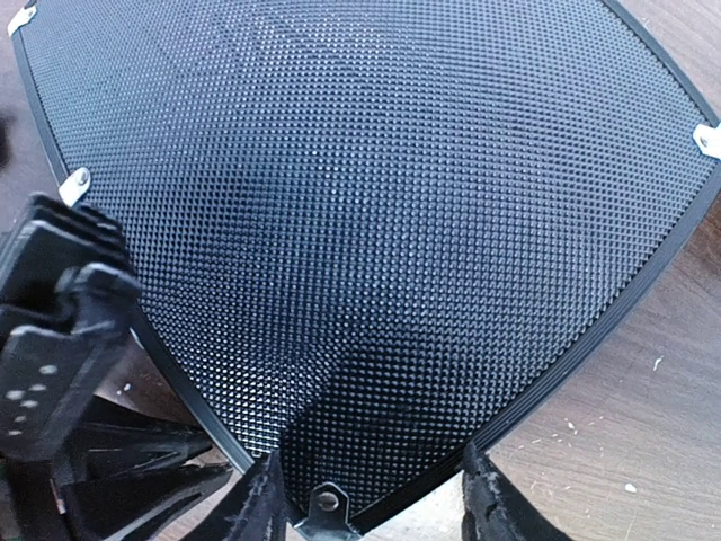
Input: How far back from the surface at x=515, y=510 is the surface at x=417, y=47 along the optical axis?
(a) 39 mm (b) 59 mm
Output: a
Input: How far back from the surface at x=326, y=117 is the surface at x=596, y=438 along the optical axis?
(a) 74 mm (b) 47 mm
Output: b
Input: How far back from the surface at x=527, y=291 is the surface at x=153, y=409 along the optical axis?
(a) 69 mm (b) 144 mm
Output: a
